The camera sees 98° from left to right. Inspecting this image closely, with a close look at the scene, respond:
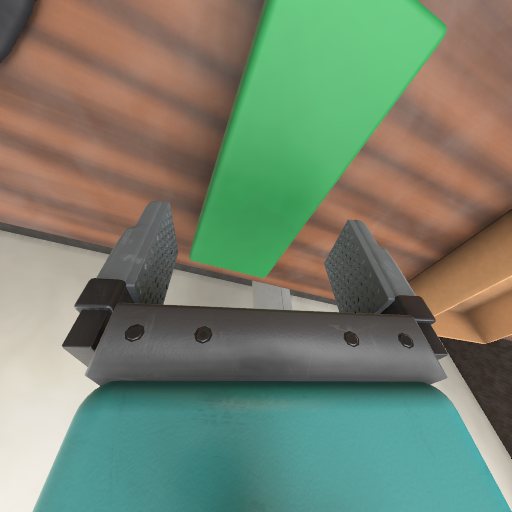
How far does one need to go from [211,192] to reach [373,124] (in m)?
0.107

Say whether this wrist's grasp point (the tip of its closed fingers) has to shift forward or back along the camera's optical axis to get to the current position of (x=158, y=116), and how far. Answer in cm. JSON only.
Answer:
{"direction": "forward", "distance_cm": 3.3}

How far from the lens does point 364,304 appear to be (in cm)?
10.3

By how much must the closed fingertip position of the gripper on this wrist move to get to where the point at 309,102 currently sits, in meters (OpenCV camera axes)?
(0.027, -0.070, -0.013)

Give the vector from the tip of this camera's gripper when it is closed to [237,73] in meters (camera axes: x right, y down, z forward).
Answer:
(-0.014, -0.110, 0.016)

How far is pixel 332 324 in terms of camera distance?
6.8 centimetres

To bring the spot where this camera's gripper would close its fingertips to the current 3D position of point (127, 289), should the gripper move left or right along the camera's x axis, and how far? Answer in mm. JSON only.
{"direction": "left", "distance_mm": 46}

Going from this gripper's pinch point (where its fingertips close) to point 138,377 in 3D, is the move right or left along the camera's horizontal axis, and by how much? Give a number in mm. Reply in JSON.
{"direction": "left", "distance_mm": 29}

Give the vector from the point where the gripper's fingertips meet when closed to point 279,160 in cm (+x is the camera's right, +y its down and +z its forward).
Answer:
(1.4, -4.9, 0.9)

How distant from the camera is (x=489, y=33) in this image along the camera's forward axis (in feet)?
0.447

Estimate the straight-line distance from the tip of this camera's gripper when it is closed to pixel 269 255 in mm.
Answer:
75

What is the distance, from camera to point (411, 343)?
67 mm

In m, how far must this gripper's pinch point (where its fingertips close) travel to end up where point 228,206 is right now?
0.047

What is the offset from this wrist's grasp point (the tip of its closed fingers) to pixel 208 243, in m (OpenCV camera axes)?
(-0.042, 0.001, 0.060)

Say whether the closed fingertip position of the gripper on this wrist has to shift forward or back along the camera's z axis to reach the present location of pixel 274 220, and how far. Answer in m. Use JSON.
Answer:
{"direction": "forward", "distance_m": 0.044}

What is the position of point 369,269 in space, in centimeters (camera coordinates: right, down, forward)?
(5.2, 0.6, 10.1)

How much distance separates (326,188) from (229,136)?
0.241 ft

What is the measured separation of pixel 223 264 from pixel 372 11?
0.594 feet

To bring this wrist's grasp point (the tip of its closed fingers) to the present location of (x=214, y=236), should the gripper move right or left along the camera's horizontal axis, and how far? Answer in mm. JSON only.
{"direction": "left", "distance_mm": 36}

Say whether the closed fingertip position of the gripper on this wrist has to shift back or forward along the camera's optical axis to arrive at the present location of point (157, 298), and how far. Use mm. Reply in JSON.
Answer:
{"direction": "back", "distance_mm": 30}
